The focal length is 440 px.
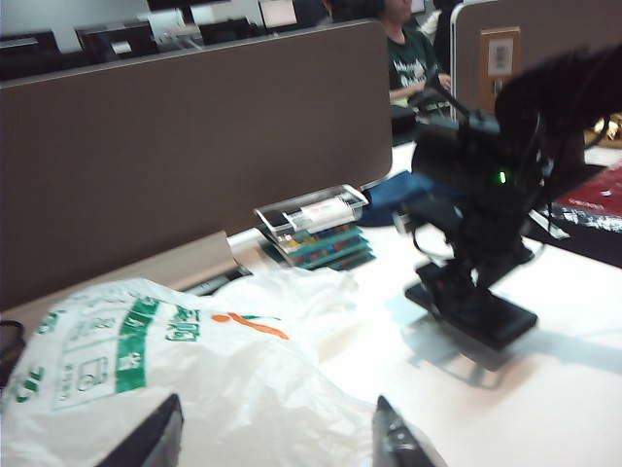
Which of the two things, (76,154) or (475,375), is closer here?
(475,375)

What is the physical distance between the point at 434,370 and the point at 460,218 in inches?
6.60

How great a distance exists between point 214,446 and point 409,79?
205.6cm

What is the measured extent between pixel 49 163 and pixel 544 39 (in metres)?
1.050

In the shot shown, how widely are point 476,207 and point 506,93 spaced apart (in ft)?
0.376

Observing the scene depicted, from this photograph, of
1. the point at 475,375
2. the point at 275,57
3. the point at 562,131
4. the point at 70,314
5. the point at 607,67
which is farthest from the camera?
the point at 275,57

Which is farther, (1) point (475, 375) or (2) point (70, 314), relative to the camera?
(1) point (475, 375)

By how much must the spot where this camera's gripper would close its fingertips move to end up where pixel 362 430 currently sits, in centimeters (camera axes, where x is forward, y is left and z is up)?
(20.9, -3.9, -9.6)

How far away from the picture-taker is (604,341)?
1.589 feet

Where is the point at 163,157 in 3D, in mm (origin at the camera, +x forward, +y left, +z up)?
(697, 245, 122)

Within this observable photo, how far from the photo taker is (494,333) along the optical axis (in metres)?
0.473

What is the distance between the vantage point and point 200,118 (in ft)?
2.331

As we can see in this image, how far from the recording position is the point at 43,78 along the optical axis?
0.586 metres

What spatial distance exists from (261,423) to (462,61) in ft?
3.040

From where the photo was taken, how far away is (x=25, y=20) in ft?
12.001

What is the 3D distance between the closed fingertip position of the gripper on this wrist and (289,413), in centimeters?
23.8

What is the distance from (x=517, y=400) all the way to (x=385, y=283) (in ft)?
0.821

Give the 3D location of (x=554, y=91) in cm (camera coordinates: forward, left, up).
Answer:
(33.3, -17.6, 10.7)

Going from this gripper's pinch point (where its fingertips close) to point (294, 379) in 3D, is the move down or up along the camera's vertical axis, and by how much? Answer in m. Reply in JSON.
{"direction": "down", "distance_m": 0.071}

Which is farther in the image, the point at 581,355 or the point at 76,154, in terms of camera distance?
the point at 76,154

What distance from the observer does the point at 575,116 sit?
0.332m

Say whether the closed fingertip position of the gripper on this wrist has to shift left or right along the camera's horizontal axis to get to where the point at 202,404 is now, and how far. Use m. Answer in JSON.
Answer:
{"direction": "left", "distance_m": 0.076}

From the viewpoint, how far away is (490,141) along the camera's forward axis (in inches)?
15.20

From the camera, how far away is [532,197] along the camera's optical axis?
1.301ft

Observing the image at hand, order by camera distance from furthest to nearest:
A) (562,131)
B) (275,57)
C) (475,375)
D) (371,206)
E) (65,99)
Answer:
(371,206) → (275,57) → (65,99) → (475,375) → (562,131)

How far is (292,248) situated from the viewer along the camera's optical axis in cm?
69.4

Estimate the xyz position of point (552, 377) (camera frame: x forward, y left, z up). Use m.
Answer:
(0.453, -0.238, -0.145)
